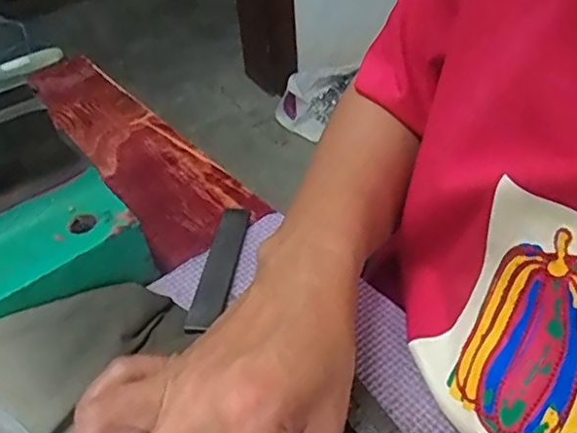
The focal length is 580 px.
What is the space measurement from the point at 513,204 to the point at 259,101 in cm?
157.3

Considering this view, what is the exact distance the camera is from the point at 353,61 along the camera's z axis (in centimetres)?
178.8

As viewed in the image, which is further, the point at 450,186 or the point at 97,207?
the point at 97,207

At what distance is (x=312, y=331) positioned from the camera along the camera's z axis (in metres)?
0.234

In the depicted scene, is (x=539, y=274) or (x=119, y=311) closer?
(x=539, y=274)

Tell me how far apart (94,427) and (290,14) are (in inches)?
59.84

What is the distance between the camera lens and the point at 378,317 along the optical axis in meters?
0.320

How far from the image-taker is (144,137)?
46.9 cm

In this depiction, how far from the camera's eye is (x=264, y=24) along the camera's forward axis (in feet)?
5.382

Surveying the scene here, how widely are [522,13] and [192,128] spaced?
1.599 meters

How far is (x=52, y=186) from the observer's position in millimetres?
328

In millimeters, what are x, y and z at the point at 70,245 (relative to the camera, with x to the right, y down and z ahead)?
(-116, 15, 311)

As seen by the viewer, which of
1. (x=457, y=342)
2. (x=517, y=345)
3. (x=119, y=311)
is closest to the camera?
(x=517, y=345)

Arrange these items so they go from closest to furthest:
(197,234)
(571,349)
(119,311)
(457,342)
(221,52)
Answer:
(571,349)
(457,342)
(119,311)
(197,234)
(221,52)

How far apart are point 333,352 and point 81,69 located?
1.370ft

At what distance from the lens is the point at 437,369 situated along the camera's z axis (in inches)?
11.18

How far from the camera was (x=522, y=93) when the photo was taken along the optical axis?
0.765 feet

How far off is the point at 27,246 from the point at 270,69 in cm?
148.3

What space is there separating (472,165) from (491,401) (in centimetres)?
10.2

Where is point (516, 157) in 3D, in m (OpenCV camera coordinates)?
(0.090, -0.024, 0.231)

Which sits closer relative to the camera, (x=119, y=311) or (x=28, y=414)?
(x=28, y=414)

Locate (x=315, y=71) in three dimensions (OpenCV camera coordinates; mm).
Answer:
(81, -431, 1737)

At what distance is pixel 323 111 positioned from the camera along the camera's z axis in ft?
5.747
